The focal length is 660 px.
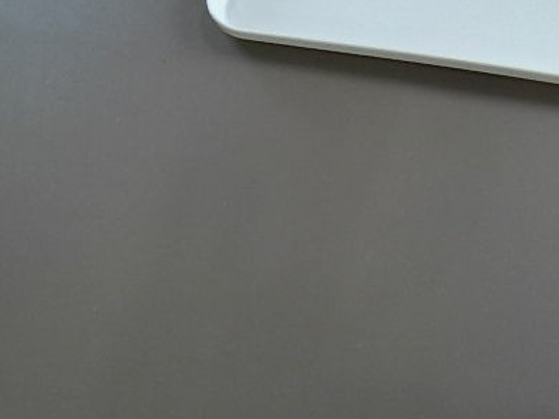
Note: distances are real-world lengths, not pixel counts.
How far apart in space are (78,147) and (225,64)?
10.4cm

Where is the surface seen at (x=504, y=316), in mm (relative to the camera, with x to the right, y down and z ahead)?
(109, 52, 314)

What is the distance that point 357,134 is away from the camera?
0.377 m

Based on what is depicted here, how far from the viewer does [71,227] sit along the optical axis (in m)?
0.382

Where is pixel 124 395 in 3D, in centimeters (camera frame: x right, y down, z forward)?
(-7.8, 9.4, 33.0)

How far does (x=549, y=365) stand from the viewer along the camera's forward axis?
300 millimetres

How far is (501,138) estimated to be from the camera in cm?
35.9

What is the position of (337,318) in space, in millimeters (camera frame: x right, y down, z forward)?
(29, 55, 329)

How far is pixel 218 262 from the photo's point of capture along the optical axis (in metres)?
0.355

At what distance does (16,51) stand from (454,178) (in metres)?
0.306

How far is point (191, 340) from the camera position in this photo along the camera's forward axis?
33.7 cm

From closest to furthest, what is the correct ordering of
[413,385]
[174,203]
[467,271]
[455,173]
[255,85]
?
[413,385], [467,271], [455,173], [174,203], [255,85]

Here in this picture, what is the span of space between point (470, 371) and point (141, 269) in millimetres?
180

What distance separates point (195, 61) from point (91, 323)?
0.581 ft

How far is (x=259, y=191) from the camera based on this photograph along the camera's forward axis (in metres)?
0.371

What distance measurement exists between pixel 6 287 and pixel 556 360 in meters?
0.292

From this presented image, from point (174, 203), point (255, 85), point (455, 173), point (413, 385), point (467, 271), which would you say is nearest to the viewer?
point (413, 385)

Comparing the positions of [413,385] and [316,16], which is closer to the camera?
[413,385]

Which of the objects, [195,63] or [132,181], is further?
[195,63]

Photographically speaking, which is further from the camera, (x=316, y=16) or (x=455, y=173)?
(x=316, y=16)

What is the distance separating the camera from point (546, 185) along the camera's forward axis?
342 millimetres

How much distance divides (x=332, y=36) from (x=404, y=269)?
6.32 inches

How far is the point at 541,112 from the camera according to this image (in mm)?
362
